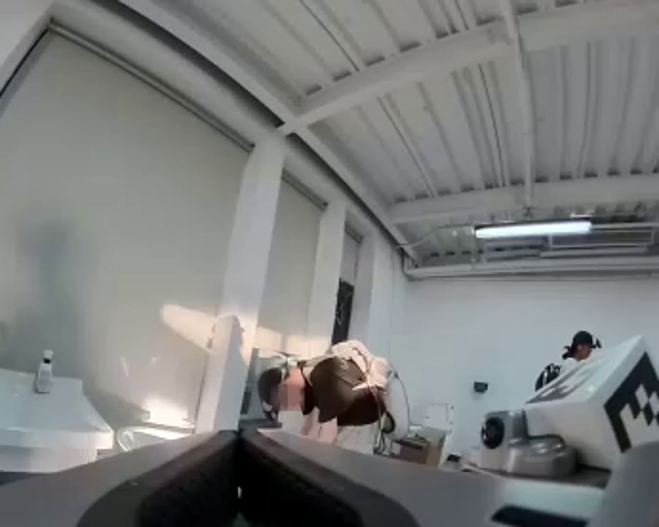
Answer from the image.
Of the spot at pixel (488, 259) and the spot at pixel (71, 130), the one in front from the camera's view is the spot at pixel (71, 130).
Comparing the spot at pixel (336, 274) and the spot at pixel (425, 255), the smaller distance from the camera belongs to the spot at pixel (336, 274).
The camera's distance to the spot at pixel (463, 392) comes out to 3.59m.
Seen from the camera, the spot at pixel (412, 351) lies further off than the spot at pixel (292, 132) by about 1.82m.
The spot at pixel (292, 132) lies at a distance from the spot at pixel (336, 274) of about 1.22m.
